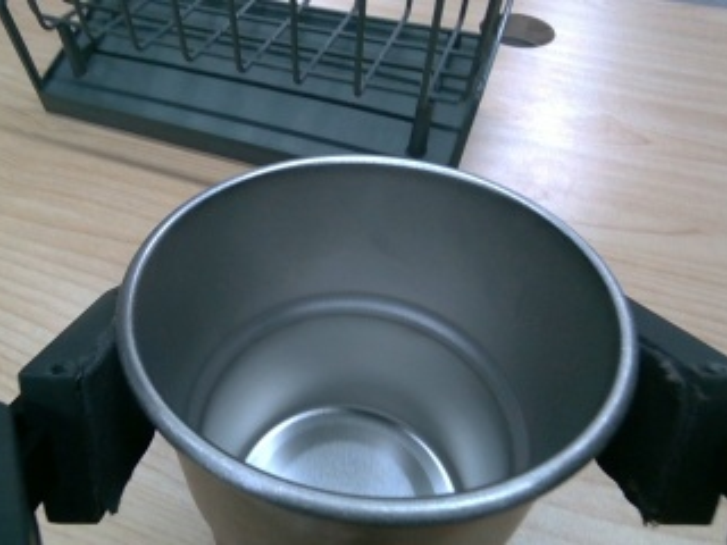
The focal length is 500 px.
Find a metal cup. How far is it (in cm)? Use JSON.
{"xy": [378, 346], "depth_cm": 11.9}
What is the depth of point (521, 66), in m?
0.307
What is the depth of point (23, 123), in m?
0.274
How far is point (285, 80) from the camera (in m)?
0.249
